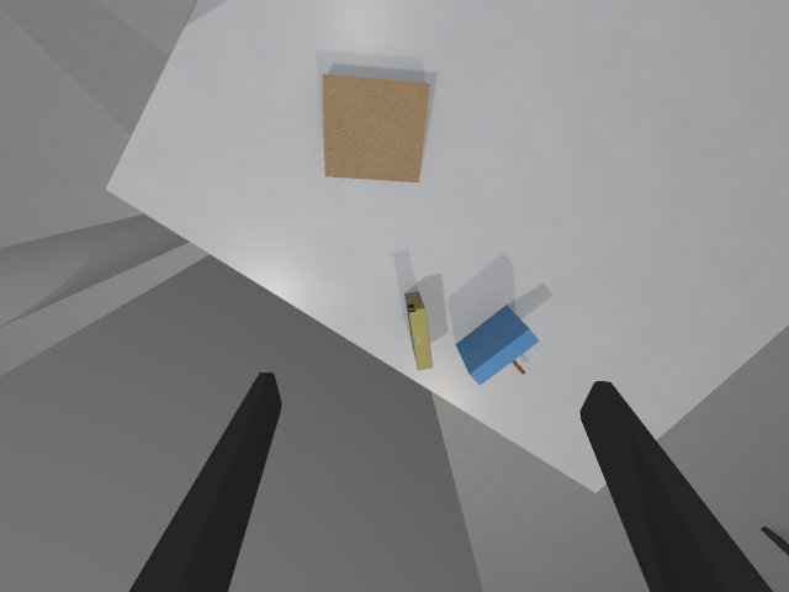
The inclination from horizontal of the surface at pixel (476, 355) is 90°.
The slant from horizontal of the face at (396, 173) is 14°.
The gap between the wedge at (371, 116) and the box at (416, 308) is 13.0 centimeters.
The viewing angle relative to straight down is 20°.
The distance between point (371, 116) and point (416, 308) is 20.6 centimeters.
